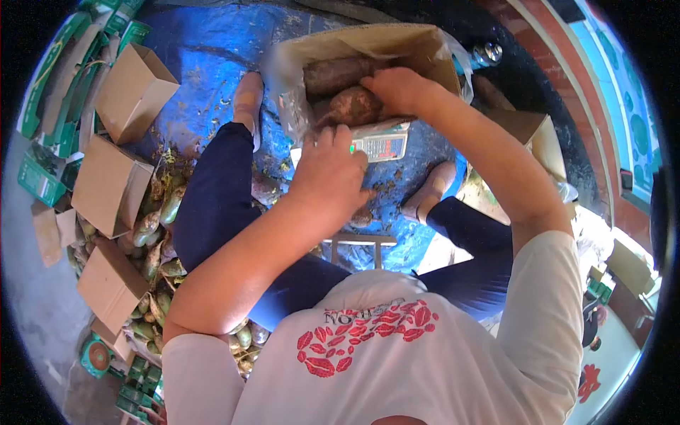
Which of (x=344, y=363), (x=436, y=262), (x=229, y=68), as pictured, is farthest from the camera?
(x=436, y=262)

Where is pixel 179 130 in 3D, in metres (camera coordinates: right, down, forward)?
(-0.497, -0.289, 0.523)

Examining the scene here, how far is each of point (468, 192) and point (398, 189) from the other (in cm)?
26.1

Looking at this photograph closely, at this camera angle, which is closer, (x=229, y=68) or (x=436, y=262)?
(x=229, y=68)

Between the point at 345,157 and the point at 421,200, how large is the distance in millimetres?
455

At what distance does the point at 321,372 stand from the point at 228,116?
0.66 m

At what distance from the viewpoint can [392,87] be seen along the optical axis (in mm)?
244

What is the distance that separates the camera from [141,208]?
509 mm

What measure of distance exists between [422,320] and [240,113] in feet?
1.94

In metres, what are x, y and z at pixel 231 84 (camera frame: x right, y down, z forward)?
(-0.301, -0.399, 0.496)

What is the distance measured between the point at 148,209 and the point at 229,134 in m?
0.46

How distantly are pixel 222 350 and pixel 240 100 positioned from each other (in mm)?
567

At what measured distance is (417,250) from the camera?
0.76 metres

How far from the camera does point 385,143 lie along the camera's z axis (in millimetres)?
563

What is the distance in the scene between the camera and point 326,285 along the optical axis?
1.237 feet

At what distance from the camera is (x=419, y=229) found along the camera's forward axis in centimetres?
72.4

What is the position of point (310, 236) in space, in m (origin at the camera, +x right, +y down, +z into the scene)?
(-0.022, 0.015, 0.199)

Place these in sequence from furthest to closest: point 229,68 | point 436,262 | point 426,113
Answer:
point 436,262
point 229,68
point 426,113

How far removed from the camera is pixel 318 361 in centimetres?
19.0

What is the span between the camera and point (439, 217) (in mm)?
562

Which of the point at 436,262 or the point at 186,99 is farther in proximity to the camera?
the point at 436,262

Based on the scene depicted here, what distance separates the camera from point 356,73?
0.33 metres
